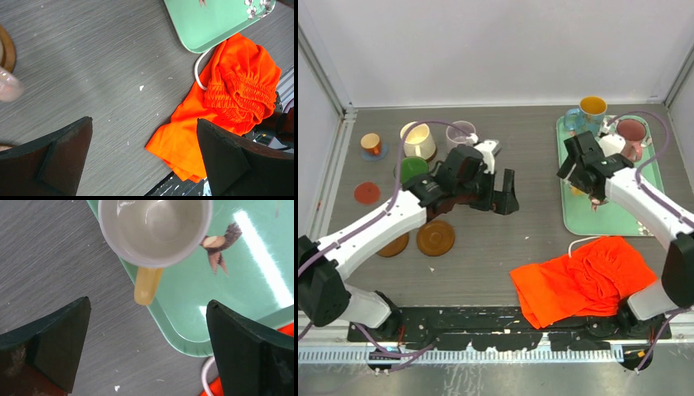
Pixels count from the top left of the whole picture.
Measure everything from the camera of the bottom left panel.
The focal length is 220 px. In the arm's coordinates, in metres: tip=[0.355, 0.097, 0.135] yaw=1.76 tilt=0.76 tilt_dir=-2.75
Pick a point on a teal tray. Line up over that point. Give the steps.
Teal tray: at (261, 281)
Where the gripper would land: (154, 295)
Gap right in the image ≈ 0.108 m
Gap up in the image ≈ 0.002 m
Image right, in the arm's axes = (cos(yaw), sin(yaw)) = (cos(1.76), sin(1.76)) = (-0.188, 0.982)
Image up, in the arm's axes = (-sin(yaw), cos(yaw)) = (-0.982, -0.188)
Move = gap right * image right + gap up * image up = 0.108 * (-0.188, 0.982) + 0.002 * (-0.982, -0.188) = (-0.022, 0.106) m
Goal = tip + move = (0.355, 0.097) + (-0.022, 0.106) = (0.333, 0.203) m
Distance to move = sqrt((-0.022)^2 + 0.106^2) = 0.108 m
Already lined up (within 0.02 m)? 0.108 >= 0.02, so no
